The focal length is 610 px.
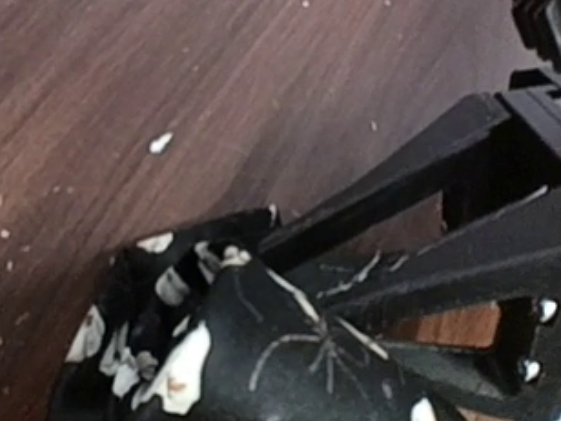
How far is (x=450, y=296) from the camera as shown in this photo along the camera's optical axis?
0.127m

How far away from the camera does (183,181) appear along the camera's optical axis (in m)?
0.182

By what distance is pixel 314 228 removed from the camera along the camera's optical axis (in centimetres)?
16.2

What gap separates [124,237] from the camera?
165 millimetres

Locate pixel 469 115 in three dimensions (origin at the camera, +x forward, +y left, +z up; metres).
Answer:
(0.163, -0.052, 0.025)

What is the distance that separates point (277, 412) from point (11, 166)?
0.102m

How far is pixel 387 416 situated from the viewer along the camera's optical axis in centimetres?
10.2

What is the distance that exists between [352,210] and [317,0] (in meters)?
0.124

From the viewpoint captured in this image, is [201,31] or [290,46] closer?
[201,31]

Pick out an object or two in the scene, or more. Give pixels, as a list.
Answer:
- tie (265, 369)

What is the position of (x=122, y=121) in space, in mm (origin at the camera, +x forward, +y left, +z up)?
(177, 47, 26)

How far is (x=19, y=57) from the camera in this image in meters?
0.164

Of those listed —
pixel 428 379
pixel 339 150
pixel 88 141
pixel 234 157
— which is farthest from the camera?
pixel 339 150

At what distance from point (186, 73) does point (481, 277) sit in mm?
119

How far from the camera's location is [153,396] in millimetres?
92

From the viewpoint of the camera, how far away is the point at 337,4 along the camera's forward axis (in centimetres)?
25.6

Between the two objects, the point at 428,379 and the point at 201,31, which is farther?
the point at 201,31

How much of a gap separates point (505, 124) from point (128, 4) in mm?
126
